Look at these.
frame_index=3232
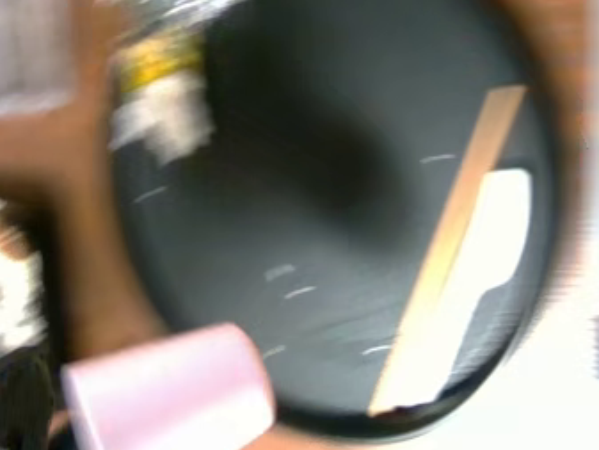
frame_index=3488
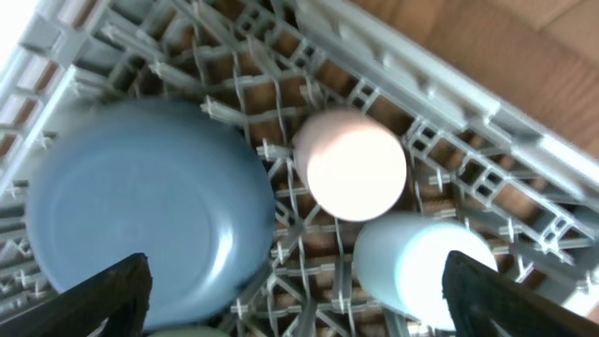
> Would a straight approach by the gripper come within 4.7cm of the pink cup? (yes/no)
yes
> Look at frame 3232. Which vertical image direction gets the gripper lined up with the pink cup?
down
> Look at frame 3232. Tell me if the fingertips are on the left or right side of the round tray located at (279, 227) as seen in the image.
right
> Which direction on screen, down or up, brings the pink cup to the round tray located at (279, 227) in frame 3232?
up
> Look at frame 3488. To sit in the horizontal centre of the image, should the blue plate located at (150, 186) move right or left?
right
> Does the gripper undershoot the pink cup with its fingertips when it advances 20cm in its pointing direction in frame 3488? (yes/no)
no
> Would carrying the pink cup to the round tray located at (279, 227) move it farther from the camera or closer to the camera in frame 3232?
farther
